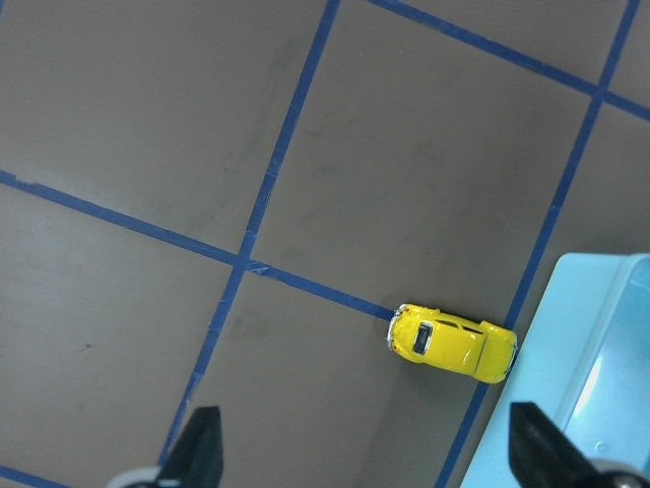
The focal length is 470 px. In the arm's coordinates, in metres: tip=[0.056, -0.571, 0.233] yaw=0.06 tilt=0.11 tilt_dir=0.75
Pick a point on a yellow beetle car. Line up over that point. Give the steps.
Yellow beetle car: at (428, 336)
Spot straight below the gripper: (319, 299)
Error right in the image ≈ 0.085 m
Error up in the image ≈ -0.027 m
Image right, in the arm's axes = (cos(yaw), sin(yaw)) = (cos(0.06), sin(0.06)) = (0.998, 0.060)
Image up, in the arm's axes = (-sin(yaw), cos(yaw)) = (-0.060, 0.998)
Move = error right * image right + error up * image up = 0.085 * (0.998, 0.060) + (-0.027) * (-0.060, 0.998) = (0.086, -0.022) m
Target = tip + move = (0.056, -0.571) + (0.086, -0.022) = (0.142, -0.593) m
Length of the move = sqrt(0.086^2 + (-0.022)^2) = 0.089 m
Lined up before the move (within 0.02 m)? 0.089 >= 0.02, so no
